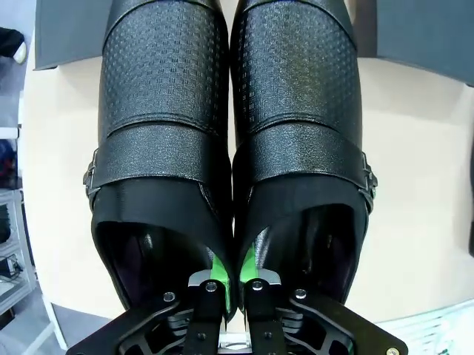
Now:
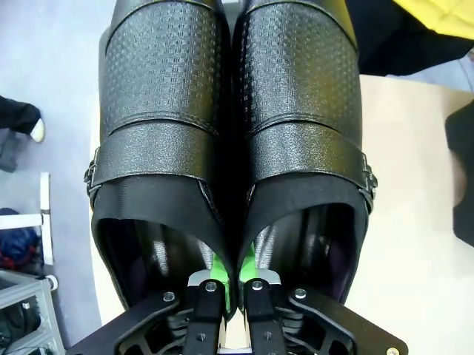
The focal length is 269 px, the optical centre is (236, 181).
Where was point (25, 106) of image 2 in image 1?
[10, 31]
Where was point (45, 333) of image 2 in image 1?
[13, 244]
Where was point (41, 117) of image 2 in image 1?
[24, 40]
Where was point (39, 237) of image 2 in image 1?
[15, 152]
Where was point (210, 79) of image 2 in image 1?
moved
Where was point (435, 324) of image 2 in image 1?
hidden
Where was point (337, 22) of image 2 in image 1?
moved
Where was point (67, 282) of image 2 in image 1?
hidden
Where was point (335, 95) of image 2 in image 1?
moved
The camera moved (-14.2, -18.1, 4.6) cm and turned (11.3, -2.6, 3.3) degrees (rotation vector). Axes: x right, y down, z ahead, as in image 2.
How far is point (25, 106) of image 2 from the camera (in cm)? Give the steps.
In image 1: (10, 31)
Lens distortion: too large to triangulate
Estimated depth ≈ 120.6 cm
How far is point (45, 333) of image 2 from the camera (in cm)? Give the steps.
In image 1: (13, 244)
Lens distortion: too large to triangulate
Estimated depth ≈ 101.5 cm
